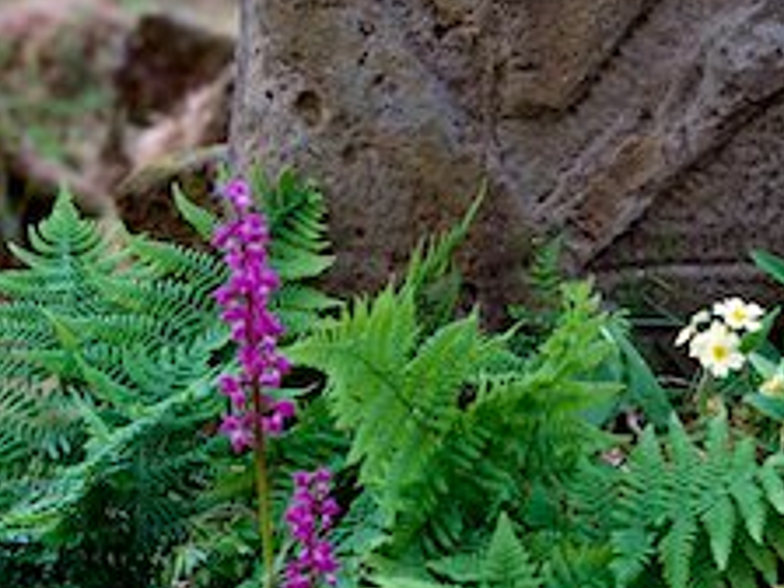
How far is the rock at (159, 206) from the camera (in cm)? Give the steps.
Edge pixels: (115, 196), (214, 196)
Real size ≈ 18.9 cm
Size in the image = 214 − 115 = 99 px
Focal length ≈ 2190 px
Distance = focal length × real size / size in the image = 2190 × 18.9 / 99 = 418.1 cm
